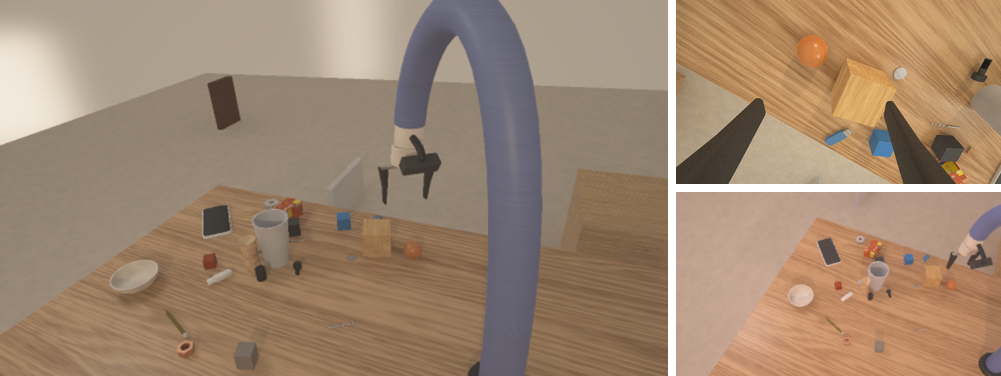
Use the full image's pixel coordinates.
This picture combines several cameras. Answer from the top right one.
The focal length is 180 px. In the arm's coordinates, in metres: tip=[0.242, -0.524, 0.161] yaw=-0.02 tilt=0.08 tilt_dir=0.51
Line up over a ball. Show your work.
Ball: at (812, 51)
Going straight down, the gripper lands at: (826, 56)
Error right in the picture ≈ -0.016 m
Error up in the picture ≈ 0.010 m
Picture right, in the arm's axes = (cos(yaw), sin(yaw)) = (cos(-0.02), sin(-0.02)) = (1.000, -0.020)
Picture up, in the arm's axes = (-sin(yaw), cos(yaw)) = (0.020, 1.000)
Move = error right · picture right + error up · picture up = -0.016 · (1.000, -0.020) + 0.010 · (0.020, 1.000) = (-0.016, 0.010) m
Goal = tip + move = (0.242, -0.524) + (-0.016, 0.010) = (0.226, -0.514) m
Length of the move = √((-0.016)² + 0.010²) = 0.019 m
Already lined up (within 0.02 m)? 0.019 < 0.02, so yes
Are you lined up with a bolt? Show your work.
Bolt: at (981, 71)
Going straight down, the gripper lands at: (826, 56)
Error right in the picture ≈ 0.230 m
Error up in the picture ≈ -0.026 m
Picture right, in the arm's axes = (cos(yaw), sin(yaw)) = (cos(-0.02), sin(-0.02)) = (1.000, -0.020)
Picture up, in the arm's axes = (-sin(yaw), cos(yaw)) = (0.020, 1.000)
Move = error right · picture right + error up · picture up = 0.230 · (1.000, -0.020) + (-0.026) · (0.020, 1.000) = (0.229, -0.031) m
Goal = tip + move = (0.242, -0.524) + (0.229, -0.031) = (0.471, -0.555) m
Length of the move = √(0.229² + (-0.031)²) = 0.231 m
Lined up (within 0.02 m)? 0.231 ≥ 0.02, so no
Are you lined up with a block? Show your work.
Block: at (860, 93)
Going straight down, the gripper lands at: (826, 56)
Error right in the picture ≈ 0.042 m
Error up in the picture ≈ -0.035 m
Picture right, in the arm's axes = (cos(yaw), sin(yaw)) = (cos(-0.02), sin(-0.02)) = (1.000, -0.020)
Picture up, in the arm's axes = (-sin(yaw), cos(yaw)) = (0.020, 1.000)
Move = error right · picture right + error up · picture up = 0.042 · (1.000, -0.020) + (-0.035) · (0.020, 1.000) = (0.041, -0.036) m
Goal = tip + move = (0.242, -0.524) + (0.041, -0.036) = (0.283, -0.560) m
Length of the move = √(0.041² + (-0.036)²) = 0.055 m
Lined up (within 0.02 m)? 0.055 ≥ 0.02, so no
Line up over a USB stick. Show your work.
USB stick: at (837, 136)
Going straight down, the gripper lands at: (826, 56)
Error right in the picture ≈ 0.018 m
Error up in the picture ≈ -0.152 m
Picture right, in the arm's axes = (cos(yaw), sin(yaw)) = (cos(-0.02), sin(-0.02)) = (1.000, -0.020)
Picture up, in the arm's axes = (-sin(yaw), cos(yaw)) = (0.020, 1.000)
Move = error right · picture right + error up · picture up = 0.018 · (1.000, -0.020) + (-0.152) · (0.020, 1.000) = (0.015, -0.152) m
Goal = tip + move = (0.242, -0.524) + (0.015, -0.152) = (0.257, -0.676) m
Length of the move = √(0.015² + (-0.152)²) = 0.153 m
Already lined up (within 0.02 m)? 0.153 ≥ 0.02, so no
